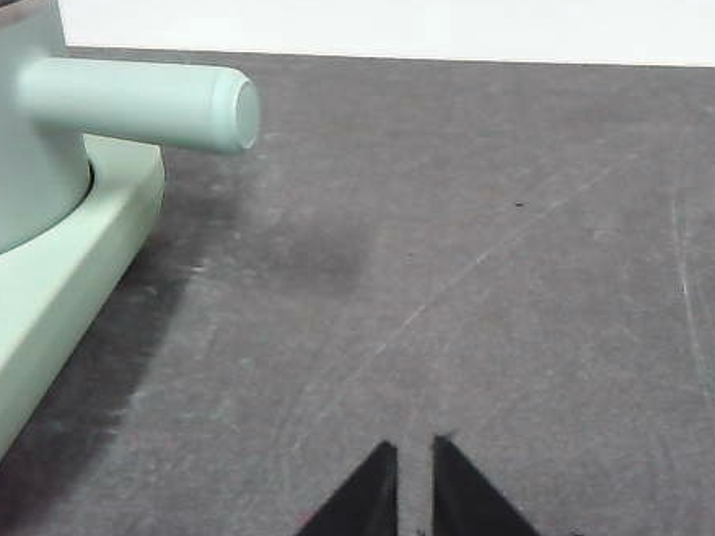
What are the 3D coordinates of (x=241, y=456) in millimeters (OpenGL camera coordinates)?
(-43, -71, -276)

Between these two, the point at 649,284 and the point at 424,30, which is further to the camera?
the point at 424,30

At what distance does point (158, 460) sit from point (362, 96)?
0.40 meters

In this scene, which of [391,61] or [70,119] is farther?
[391,61]

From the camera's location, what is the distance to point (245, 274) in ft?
1.25

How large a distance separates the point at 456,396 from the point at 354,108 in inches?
13.38

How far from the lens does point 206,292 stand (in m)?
0.37

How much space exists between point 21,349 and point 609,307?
0.842 ft

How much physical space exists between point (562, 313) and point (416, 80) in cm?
35.0

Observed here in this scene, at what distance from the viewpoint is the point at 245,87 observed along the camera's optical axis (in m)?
0.27

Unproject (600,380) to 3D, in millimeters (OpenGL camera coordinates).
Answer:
(104, -48, -309)

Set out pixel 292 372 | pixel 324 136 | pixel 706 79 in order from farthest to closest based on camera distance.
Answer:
pixel 706 79 → pixel 324 136 → pixel 292 372

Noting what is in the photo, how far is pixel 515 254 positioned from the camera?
398 millimetres

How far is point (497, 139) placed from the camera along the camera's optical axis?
53.7cm

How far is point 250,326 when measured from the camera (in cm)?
34.5

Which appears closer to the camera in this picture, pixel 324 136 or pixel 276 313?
pixel 276 313

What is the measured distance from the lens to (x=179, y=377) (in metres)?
0.32

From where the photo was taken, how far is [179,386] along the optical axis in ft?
1.02

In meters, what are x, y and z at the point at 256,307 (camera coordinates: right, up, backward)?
(-0.048, -0.019, -0.358)

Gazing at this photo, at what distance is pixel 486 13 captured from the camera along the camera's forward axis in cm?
67.2

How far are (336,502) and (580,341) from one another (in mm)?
257

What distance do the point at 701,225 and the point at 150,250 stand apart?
0.32 m

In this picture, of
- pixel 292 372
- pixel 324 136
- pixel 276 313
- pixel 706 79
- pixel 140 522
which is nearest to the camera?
pixel 140 522
